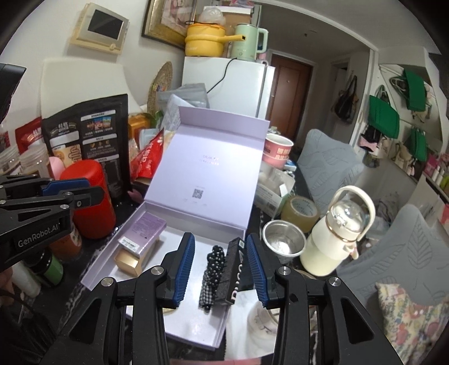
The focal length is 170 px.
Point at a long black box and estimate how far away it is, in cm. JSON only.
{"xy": [234, 272], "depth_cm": 22.9}
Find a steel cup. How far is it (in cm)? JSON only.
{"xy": [283, 239], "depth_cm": 36.5}
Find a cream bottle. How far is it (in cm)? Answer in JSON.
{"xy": [333, 239], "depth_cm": 24.7}
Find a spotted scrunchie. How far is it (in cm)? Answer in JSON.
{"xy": [212, 272], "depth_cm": 25.1}
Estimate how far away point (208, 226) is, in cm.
33.7
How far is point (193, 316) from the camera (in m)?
0.219
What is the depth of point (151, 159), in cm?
38.8
